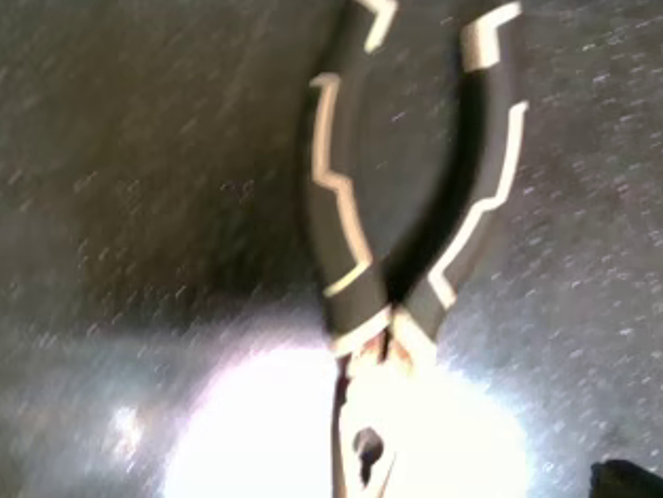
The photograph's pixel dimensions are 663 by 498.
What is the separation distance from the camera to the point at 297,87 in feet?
0.633

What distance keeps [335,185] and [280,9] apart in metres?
0.052

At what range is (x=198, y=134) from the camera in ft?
0.621

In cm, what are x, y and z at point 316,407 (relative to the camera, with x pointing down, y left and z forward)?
(4.6, 0.5, 20.0)

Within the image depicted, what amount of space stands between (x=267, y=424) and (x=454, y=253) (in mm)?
72

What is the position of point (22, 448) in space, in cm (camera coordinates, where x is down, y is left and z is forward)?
(5.8, 8.9, 18.7)

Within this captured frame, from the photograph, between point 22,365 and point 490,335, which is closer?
point 22,365

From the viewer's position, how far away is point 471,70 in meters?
0.201

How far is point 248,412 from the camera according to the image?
0.197 meters

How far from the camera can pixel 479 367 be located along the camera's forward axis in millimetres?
207

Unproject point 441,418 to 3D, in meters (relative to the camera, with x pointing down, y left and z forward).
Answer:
(0.050, -0.031, 0.207)

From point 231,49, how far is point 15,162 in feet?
0.223

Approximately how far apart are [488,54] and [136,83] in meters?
0.099

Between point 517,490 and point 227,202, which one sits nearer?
point 227,202

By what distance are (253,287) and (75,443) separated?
69 mm

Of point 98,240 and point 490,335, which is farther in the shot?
point 490,335

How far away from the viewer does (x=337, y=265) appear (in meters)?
0.189

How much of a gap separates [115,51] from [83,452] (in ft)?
0.374

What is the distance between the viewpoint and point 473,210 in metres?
0.201

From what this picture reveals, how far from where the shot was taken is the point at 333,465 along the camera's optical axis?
20.1 cm

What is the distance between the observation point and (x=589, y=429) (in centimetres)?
21.4
